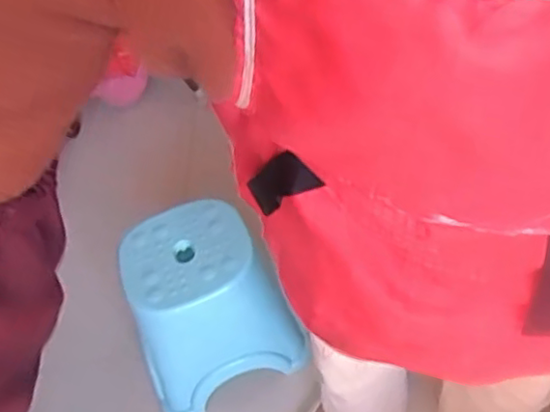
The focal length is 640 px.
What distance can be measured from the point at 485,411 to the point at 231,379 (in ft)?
1.72

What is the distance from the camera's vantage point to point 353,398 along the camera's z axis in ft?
2.82

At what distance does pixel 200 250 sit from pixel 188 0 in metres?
0.97

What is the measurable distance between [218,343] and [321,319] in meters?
0.59

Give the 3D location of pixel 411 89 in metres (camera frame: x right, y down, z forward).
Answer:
(0.041, -0.035, 0.182)

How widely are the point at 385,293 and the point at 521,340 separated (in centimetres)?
13.1

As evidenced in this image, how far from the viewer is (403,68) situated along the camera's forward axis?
0.18 meters

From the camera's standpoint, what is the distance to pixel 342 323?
634mm

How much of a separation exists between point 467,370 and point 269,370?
69.1 centimetres

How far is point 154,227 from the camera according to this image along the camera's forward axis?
1224mm

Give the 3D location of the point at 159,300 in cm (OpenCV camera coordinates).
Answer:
(-17.7, 15.1, 109.9)

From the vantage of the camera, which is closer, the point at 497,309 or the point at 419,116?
the point at 419,116

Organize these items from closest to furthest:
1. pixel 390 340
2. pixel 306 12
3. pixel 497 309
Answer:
pixel 306 12 → pixel 497 309 → pixel 390 340

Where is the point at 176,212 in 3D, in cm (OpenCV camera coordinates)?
(-17.1, 0.9, 123.9)

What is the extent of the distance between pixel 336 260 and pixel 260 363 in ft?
2.49

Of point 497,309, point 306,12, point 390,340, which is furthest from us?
point 390,340

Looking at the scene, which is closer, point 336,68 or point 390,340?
point 336,68

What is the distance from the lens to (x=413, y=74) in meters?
0.18

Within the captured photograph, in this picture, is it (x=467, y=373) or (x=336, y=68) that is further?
(x=467, y=373)

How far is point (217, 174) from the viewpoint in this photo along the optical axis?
159.8 centimetres

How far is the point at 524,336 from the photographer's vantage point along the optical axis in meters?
0.53

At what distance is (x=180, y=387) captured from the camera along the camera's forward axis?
1.22 meters

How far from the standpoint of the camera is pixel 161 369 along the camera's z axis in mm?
1216
